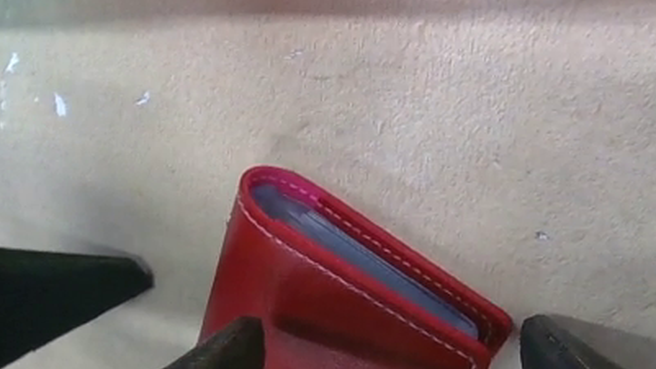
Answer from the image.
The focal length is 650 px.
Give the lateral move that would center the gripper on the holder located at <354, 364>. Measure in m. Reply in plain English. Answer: The arm's lateral step to align the jaws with the holder located at <354, 364> is 0.009 meters to the left.
